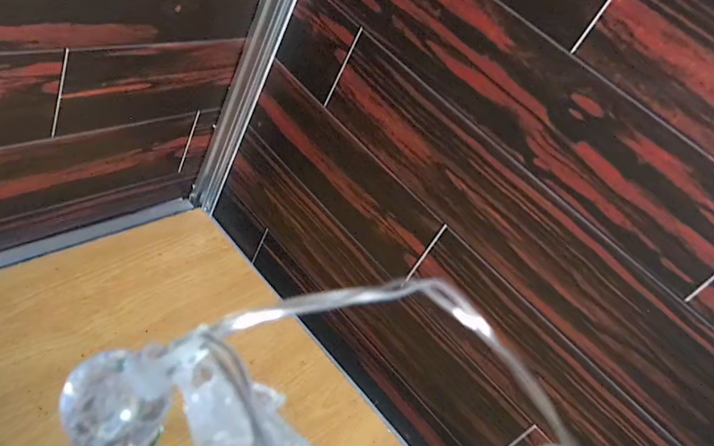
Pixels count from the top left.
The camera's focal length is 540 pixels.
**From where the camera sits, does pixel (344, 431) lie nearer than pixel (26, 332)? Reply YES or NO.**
NO

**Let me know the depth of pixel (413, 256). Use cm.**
72.1

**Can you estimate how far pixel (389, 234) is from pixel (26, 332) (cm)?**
45.6

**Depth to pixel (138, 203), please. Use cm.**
81.0

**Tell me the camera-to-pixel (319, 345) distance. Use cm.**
82.9

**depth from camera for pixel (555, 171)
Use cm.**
59.4

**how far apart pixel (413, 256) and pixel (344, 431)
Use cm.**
23.5

